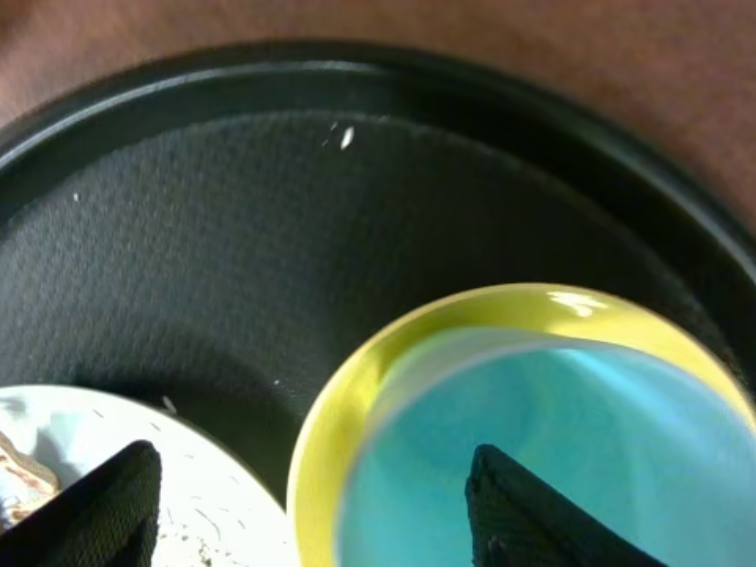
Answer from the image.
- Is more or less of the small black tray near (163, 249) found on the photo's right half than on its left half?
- Less
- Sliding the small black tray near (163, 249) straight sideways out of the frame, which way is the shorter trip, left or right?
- Left
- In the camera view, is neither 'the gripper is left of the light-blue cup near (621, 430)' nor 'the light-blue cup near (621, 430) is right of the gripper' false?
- Yes
